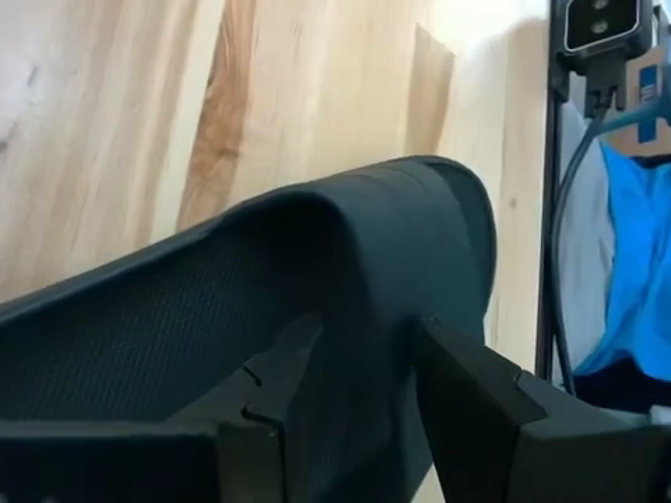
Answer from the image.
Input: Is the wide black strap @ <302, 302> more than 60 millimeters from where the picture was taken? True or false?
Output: True
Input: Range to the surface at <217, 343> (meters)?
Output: 0.13 meters, roughly.
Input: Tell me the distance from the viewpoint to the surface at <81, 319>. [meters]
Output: Its depth is about 0.11 meters.
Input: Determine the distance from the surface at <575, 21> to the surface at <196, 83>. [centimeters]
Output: approx 28 centimeters
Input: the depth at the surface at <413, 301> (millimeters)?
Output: 115 millimeters, roughly.
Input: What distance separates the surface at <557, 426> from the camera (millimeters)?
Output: About 57 millimeters.
